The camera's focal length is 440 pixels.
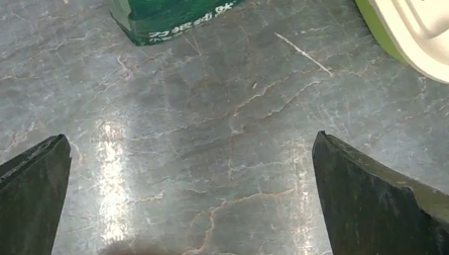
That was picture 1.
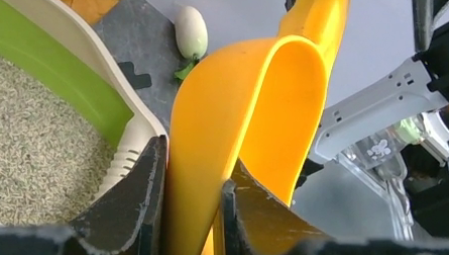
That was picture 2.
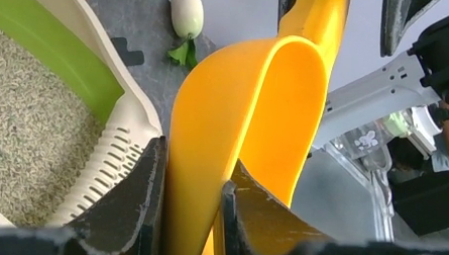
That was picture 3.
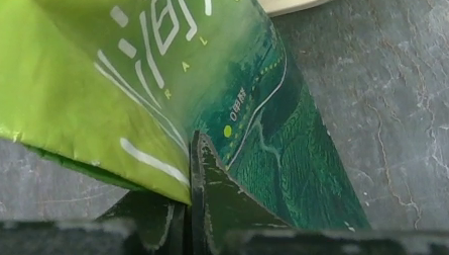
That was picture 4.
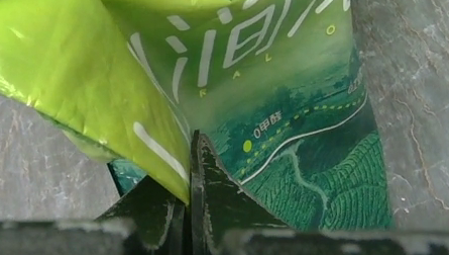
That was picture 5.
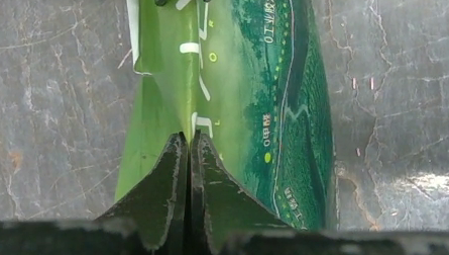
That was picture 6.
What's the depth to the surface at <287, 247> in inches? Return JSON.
{"result_in": 1.3}

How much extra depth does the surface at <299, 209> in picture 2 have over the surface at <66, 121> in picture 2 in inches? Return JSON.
{"result_in": 12.1}

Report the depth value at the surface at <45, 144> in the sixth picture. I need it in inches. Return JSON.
{"result_in": 15.4}

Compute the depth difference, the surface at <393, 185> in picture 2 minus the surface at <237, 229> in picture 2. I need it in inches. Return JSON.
{"result_in": 42.3}

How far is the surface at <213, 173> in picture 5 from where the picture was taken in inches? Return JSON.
{"result_in": 4.3}

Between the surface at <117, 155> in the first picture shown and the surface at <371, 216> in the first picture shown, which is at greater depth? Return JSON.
{"result": "surface at <117, 155> in the first picture shown"}

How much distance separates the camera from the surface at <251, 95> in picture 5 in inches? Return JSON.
{"result_in": 6.4}

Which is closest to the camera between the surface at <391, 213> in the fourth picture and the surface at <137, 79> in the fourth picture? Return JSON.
{"result": "surface at <137, 79> in the fourth picture"}

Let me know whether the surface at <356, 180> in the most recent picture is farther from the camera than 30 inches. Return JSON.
{"result": false}

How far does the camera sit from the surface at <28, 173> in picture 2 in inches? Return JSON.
{"result_in": 18.0}

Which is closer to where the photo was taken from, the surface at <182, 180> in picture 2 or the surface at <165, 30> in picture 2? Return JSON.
{"result": "surface at <182, 180> in picture 2"}

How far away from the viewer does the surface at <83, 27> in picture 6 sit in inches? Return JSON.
{"result_in": 14.8}

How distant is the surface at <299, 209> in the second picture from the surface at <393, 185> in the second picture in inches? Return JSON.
{"result_in": 17.0}

